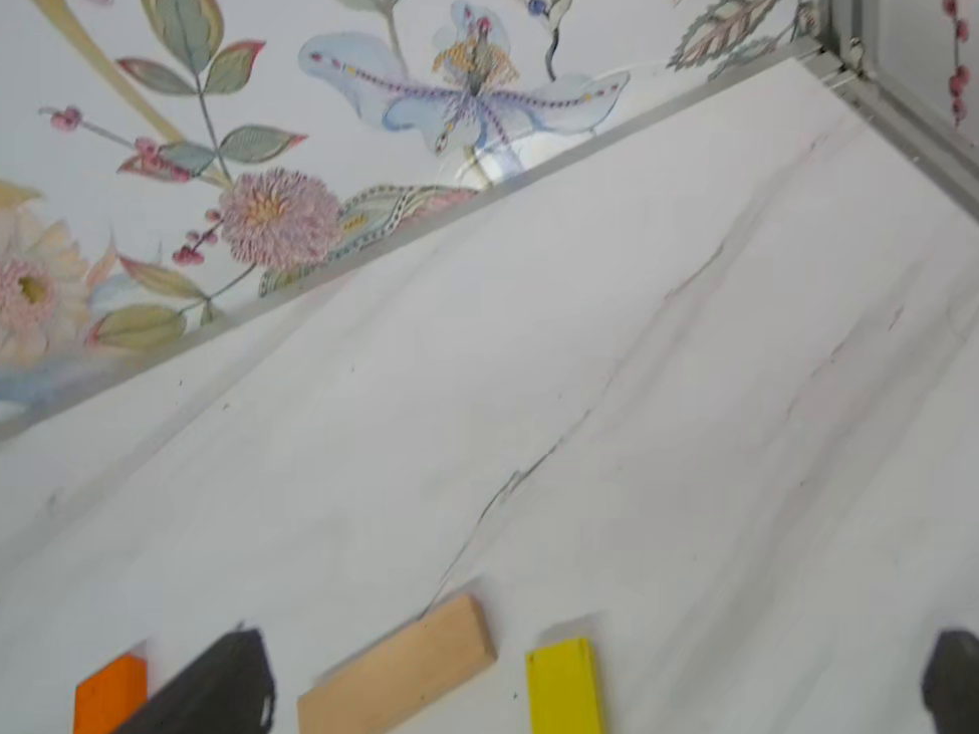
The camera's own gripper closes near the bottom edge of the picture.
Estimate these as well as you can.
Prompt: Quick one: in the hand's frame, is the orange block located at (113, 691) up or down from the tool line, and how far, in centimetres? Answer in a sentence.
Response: The gripper's vertical error to the orange block located at (113, 691), expressed in its own frame, is 22.9 cm down.

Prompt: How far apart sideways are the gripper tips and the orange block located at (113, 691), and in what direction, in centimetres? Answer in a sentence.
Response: With respect to the gripper tips, the lateral displacement of the orange block located at (113, 691) is 24.0 cm left.

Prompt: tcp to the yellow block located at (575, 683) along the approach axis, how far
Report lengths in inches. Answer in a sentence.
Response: The yellow block located at (575, 683) lies ahead of the gripper tips, along the gripper axis, by 4.9 in.

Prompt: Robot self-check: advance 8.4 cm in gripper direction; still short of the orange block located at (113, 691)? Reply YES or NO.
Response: YES

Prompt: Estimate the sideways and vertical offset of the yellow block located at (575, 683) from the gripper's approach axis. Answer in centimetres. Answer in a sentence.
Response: The in-plane displacement from the gripper axis to the yellow block located at (575, 683) amounts to 0.8 cm left and 17.7 cm down.

